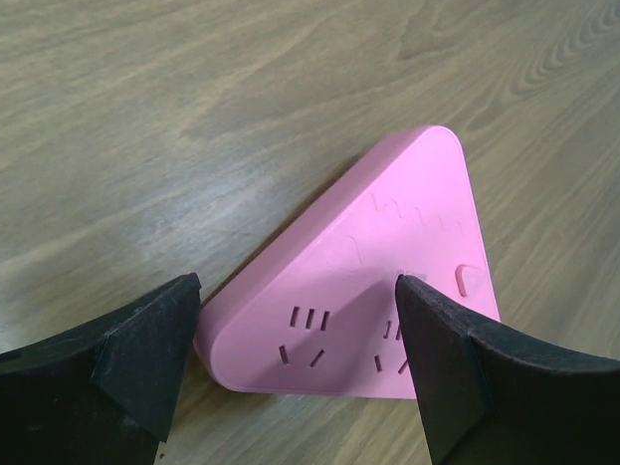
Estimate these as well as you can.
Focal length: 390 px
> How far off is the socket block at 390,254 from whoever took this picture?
~6.0 inches
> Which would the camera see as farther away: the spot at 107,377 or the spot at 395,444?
the spot at 395,444
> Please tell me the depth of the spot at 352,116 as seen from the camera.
~8.0 inches
